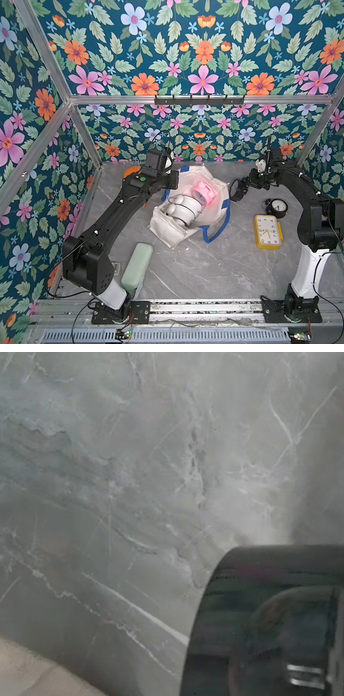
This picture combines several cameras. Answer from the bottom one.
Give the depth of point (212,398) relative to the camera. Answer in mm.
I'd say 245mm.
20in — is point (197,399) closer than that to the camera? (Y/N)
Y.
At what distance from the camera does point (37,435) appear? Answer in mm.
Its depth is about 336mm.
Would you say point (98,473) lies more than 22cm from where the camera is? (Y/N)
Y.
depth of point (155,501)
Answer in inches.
I'd say 11in.
